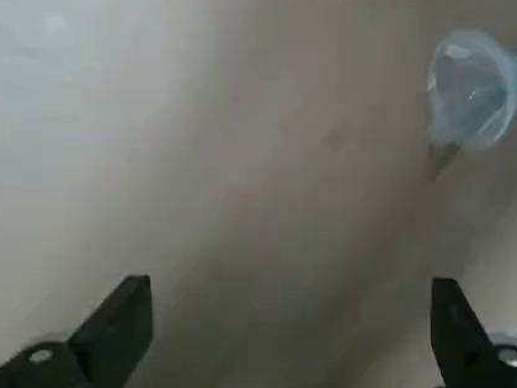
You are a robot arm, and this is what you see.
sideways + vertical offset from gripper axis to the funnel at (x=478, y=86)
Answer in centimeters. right by 14.0 cm, up by 5.5 cm
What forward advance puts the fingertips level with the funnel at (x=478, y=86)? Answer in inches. 10.5 in
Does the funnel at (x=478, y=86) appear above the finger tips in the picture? yes
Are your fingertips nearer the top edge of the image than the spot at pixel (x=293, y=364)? yes
